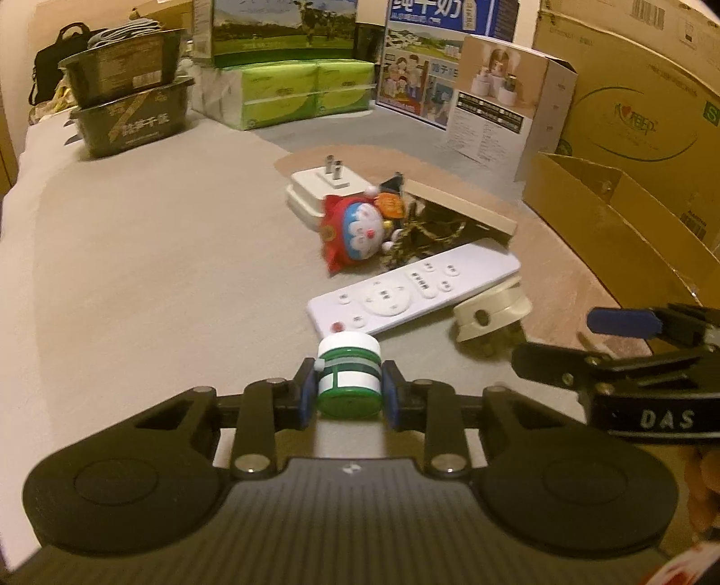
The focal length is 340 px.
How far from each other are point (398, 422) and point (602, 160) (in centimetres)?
52.4

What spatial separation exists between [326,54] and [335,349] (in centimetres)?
55.5

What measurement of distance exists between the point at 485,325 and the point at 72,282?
29.3 centimetres

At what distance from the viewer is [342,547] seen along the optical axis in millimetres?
40

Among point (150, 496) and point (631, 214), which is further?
point (631, 214)

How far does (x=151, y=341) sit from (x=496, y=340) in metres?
0.210

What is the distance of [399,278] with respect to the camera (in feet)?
0.689

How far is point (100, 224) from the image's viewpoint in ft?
0.822

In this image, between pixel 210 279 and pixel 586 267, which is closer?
pixel 210 279

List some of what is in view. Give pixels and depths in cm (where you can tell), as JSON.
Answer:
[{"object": "small green-and-white bottle", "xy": [349, 376], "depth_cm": 13.6}, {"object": "flat cream box lid", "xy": [464, 207], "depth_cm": 22.0}, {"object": "white charger", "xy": [322, 187]}, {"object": "cream plug adapter", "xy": [493, 315], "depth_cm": 16.7}, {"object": "white remote control", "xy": [414, 288], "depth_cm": 20.4}, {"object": "blue-and-red cat figurine", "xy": [358, 230], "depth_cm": 21.2}]

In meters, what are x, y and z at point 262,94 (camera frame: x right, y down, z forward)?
(-0.125, -0.269, 0.408)

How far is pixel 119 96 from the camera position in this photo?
0.333 meters

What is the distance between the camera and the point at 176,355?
0.168 metres

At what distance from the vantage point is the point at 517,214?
0.329 metres

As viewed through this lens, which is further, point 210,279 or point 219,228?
point 219,228

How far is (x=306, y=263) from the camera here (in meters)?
0.235

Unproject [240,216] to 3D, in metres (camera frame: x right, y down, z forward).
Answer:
(-0.094, -0.058, 0.271)

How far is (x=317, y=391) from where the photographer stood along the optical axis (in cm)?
13.4
